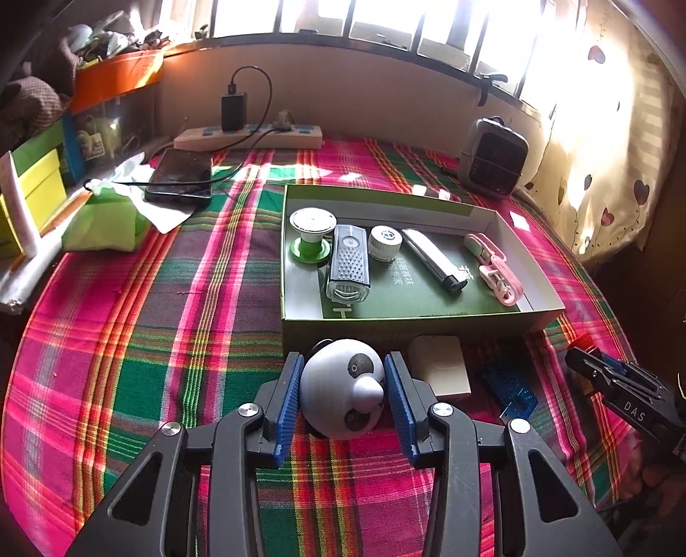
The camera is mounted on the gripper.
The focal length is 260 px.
- how far away is the white block @ x=442, y=364 from the camera in this shot
Use centimetres. Roughly is fine. Just the number.
= 14
- please estimate depth for the phone @ x=180, y=180
Use centimetres. Roughly is fine. Just the number.
= 23
- Identify whichever of the power strip @ x=249, y=137 and the silver lighter @ x=433, y=260 lies farther from the camera.
= power strip
- distance camera the small white jar @ x=385, y=242
Use centimetres. Roughly is fine. Just the number.
= 21
- Estimate depth: the grey bike light @ x=350, y=264. Use centimetres. Roughly is fine. Just the number.
= 18
- What depth would a depth sensor at the camera report for the white round panda toy @ x=341, y=392 (centimetres)? Roughly is fine. Just the number.
= 10
